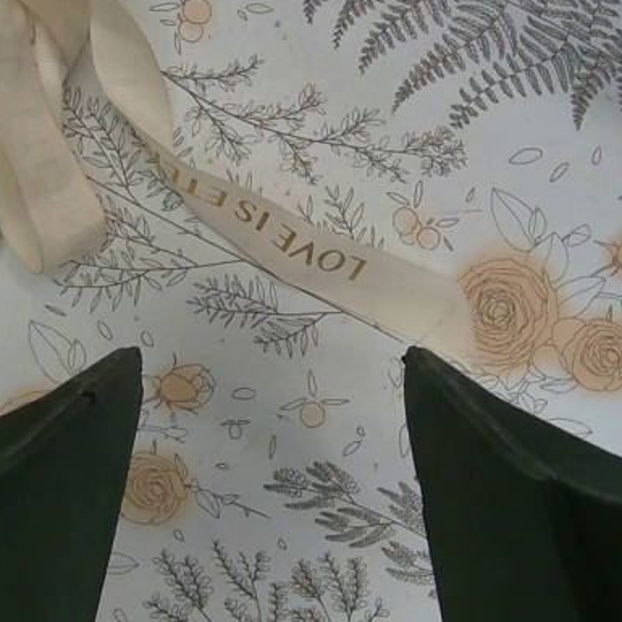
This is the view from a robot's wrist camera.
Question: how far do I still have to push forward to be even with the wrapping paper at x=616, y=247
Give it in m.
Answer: 0.076 m along the approach axis.

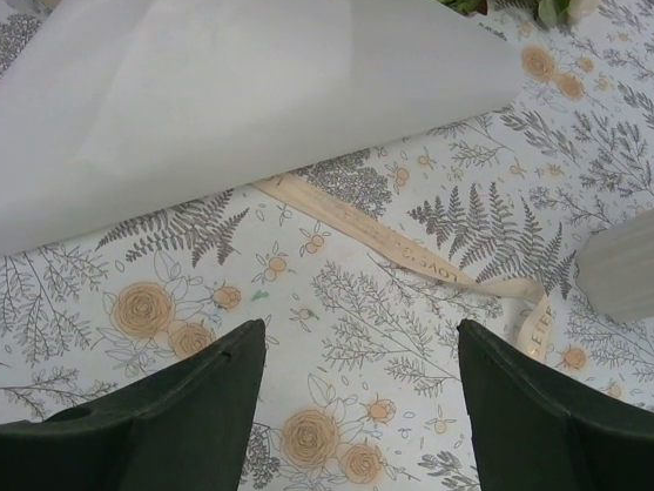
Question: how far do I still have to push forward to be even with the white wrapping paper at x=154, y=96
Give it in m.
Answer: 0.196 m along the approach axis.

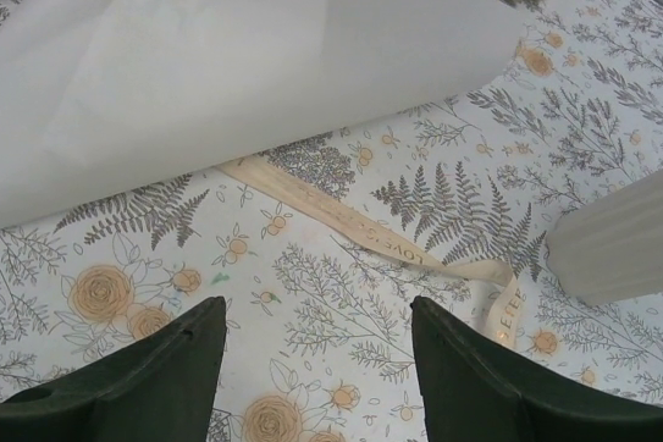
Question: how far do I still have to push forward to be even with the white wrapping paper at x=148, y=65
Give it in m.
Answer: 0.200 m along the approach axis.

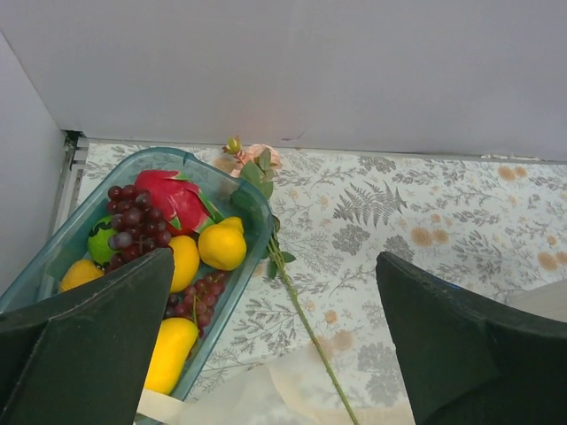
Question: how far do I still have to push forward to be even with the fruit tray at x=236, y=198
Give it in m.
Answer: 0.289 m along the approach axis.

